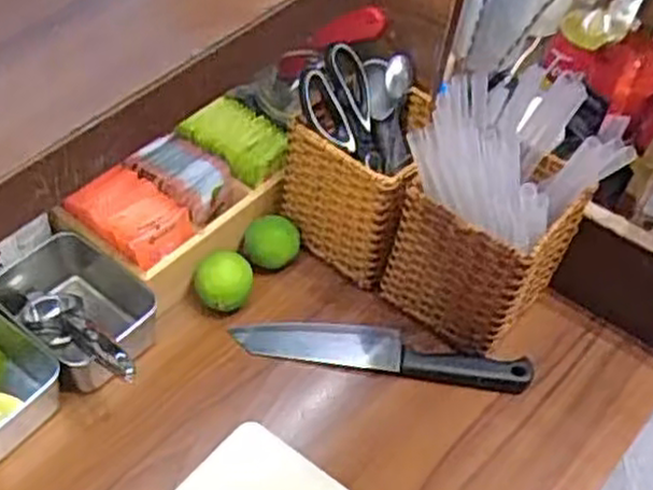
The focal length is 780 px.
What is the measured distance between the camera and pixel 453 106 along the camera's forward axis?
0.669 metres

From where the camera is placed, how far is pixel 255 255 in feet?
2.496

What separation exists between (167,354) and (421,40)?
1.224 ft

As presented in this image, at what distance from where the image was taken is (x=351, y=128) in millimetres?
734

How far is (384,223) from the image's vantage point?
70.5cm

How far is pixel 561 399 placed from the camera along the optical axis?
2.320 ft

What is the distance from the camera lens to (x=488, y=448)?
671 millimetres

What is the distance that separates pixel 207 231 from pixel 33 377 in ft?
0.679

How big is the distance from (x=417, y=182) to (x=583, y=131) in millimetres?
283

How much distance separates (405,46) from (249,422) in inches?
14.97

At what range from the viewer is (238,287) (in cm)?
71.6

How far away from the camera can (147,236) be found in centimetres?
68.8

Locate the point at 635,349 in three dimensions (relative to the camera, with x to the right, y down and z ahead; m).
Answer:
(0.282, 0.100, 0.750)

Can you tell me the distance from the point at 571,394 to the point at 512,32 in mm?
561

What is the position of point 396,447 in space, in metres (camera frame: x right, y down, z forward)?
(0.059, 0.176, 0.667)

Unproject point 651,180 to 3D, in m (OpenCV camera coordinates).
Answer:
(0.339, -0.062, 0.887)

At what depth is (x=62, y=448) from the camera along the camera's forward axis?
0.621 m

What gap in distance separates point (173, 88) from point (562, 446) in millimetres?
458
